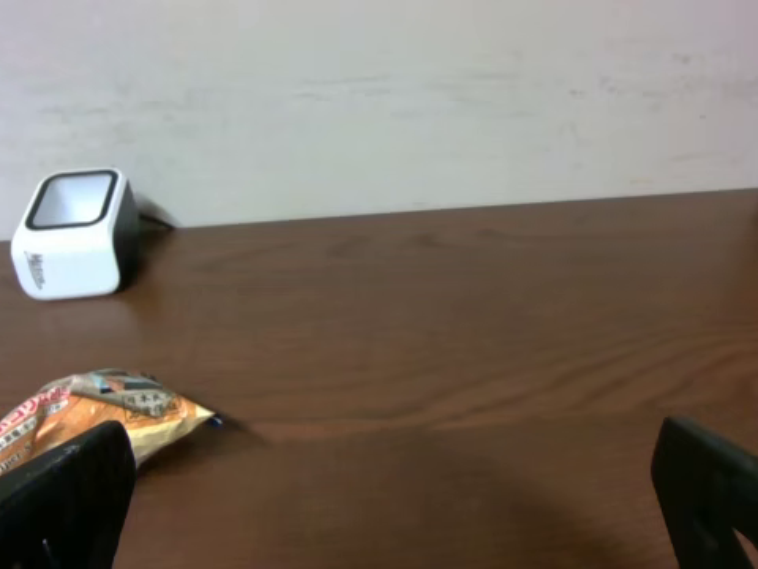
Query: Please report the left/right offset of the snack bag at (59,427) from the gripper.
Result: My estimate is 16 cm to the left.
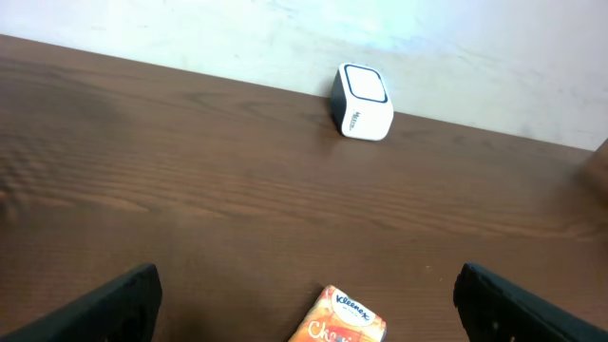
Query: Please report the left/right offset of the orange Kleenex pack from the gripper.
Result: My estimate is 3 cm to the right.
